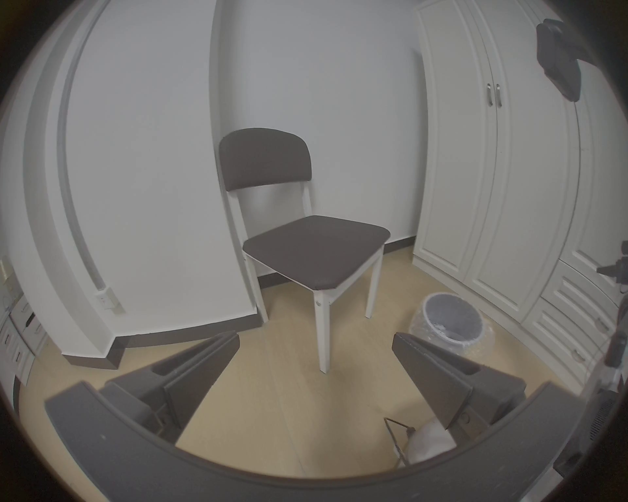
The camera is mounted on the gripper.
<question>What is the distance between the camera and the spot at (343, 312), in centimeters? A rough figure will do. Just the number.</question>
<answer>79</answer>
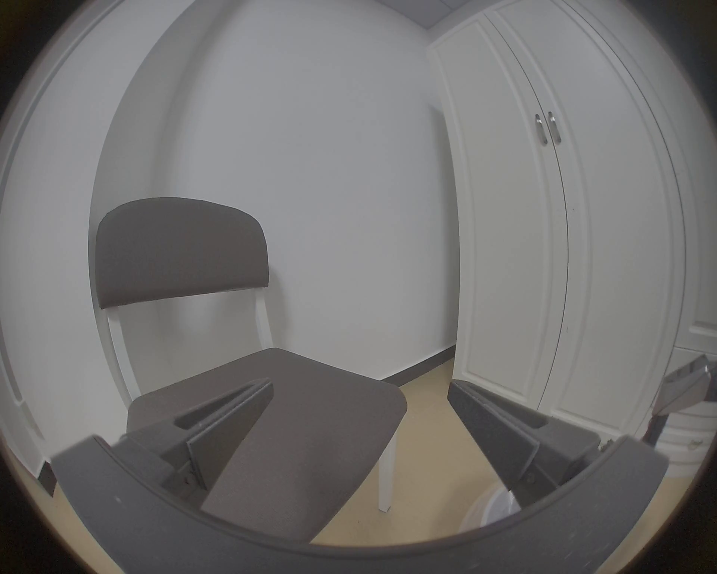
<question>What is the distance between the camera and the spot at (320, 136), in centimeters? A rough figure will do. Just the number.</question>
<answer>60</answer>
